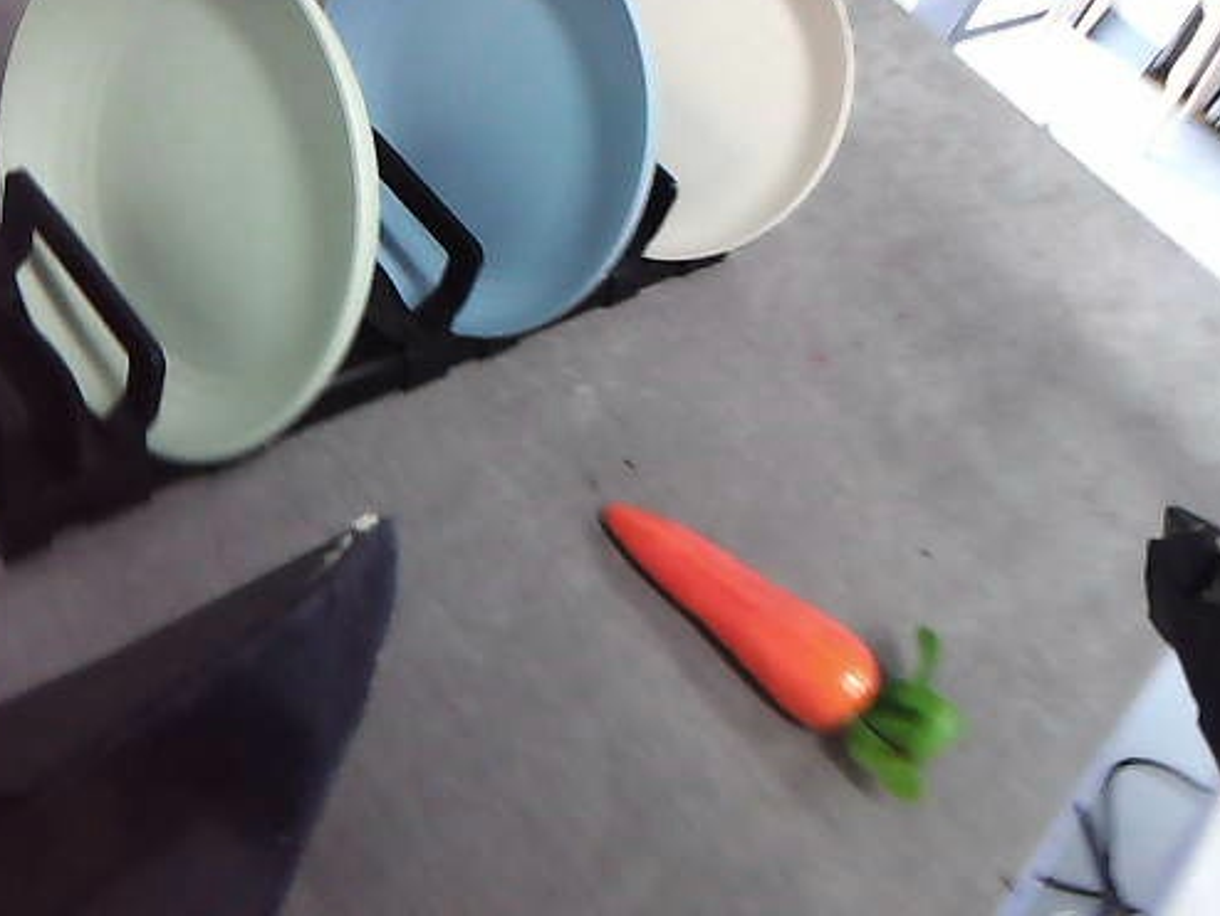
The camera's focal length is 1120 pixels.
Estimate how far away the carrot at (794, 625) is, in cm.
49.5
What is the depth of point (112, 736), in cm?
8.4
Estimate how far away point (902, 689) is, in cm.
48.6
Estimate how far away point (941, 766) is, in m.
0.517
